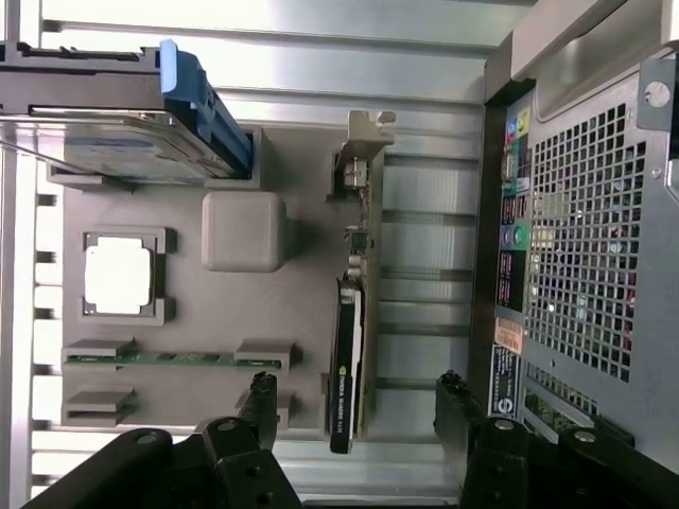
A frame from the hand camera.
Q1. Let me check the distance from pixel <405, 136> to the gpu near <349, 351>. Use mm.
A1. About 161 mm.

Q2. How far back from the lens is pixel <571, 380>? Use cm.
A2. About 19.3 cm.

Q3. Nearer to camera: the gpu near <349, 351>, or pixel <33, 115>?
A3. Pixel <33, 115>.

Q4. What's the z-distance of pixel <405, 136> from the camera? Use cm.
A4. About 29.4 cm.

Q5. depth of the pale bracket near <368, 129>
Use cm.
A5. About 16.8 cm.

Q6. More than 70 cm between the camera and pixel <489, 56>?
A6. No.

